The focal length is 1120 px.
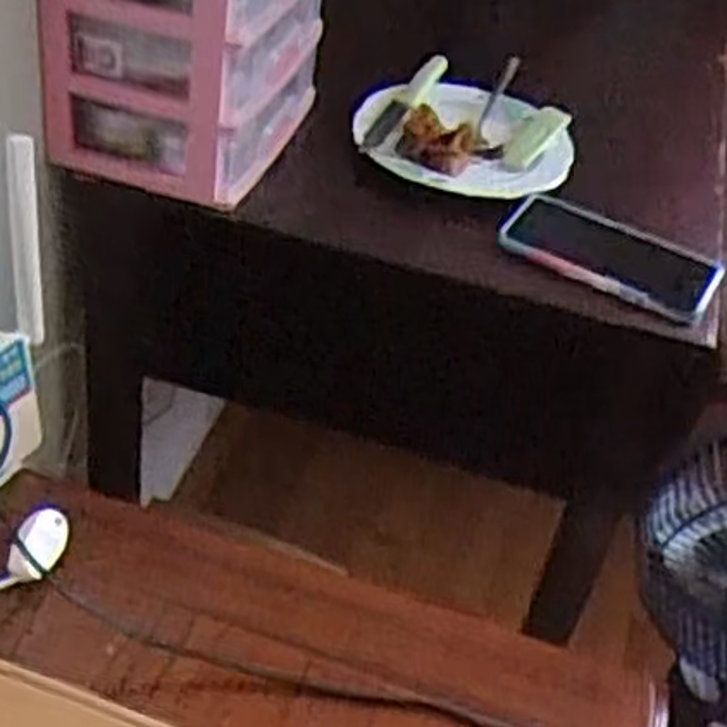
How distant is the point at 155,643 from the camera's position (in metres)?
0.709

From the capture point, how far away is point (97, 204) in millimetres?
906

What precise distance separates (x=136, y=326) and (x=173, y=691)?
389mm

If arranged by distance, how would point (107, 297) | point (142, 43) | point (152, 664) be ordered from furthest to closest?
1. point (107, 297)
2. point (142, 43)
3. point (152, 664)

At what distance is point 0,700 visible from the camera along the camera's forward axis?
587 millimetres

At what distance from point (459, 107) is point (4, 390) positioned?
51.3 centimetres

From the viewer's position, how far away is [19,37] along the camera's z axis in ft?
2.671

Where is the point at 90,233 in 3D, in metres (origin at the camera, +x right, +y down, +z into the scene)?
(-0.231, -0.110, 0.935)

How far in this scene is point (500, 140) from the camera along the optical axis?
1.014 m

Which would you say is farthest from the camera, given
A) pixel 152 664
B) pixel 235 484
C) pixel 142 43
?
pixel 235 484

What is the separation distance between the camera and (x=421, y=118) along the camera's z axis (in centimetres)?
103.4

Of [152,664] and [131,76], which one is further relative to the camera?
[131,76]

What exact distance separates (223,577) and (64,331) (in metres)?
0.305

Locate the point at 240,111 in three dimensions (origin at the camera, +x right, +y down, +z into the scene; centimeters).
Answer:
(-9.6, -19.6, 86.3)

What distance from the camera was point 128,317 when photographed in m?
0.995

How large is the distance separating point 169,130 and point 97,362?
275 mm

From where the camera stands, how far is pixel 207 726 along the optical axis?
708 mm

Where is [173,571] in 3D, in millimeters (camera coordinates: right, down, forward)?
(-130, 142, 758)

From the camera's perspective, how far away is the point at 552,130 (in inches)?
39.93

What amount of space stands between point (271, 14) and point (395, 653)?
0.484 m

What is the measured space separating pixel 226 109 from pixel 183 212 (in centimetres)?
9.5

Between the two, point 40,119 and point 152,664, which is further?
point 40,119

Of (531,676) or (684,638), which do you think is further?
(684,638)
